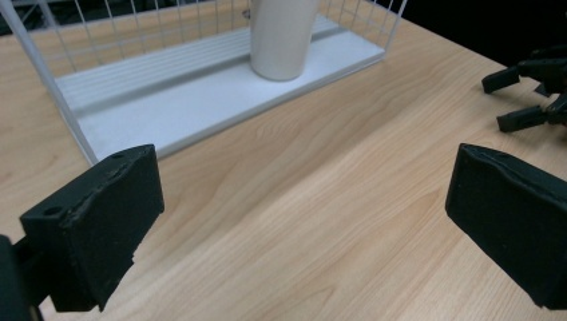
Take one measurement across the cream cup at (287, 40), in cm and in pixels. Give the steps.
Actual size: about 6.5 cm
Opposite edges: (250, 40), (310, 40)
Apparent size = 310 - 250 = 60 px
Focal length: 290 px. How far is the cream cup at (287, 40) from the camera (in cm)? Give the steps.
Distance from the camera = focal length * actual size / apparent size = 290 * 6.5 / 60 = 31.4 cm
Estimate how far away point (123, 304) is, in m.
0.18
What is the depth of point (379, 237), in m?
0.23
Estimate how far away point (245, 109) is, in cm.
29.5
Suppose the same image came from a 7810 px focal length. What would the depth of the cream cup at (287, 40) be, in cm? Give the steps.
Distance from the camera = focal length * actual size / apparent size = 7810 * 6.5 / 60 = 846.1 cm
